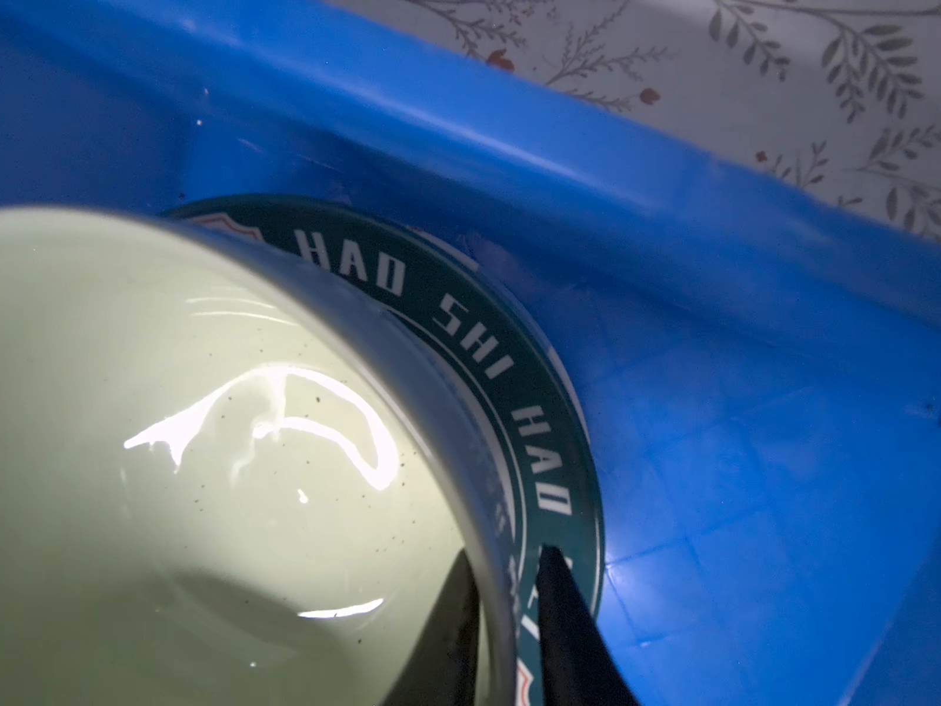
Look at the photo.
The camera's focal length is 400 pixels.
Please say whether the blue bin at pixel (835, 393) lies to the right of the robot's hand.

yes

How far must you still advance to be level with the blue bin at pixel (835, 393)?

That'd be 6.7 centimeters.

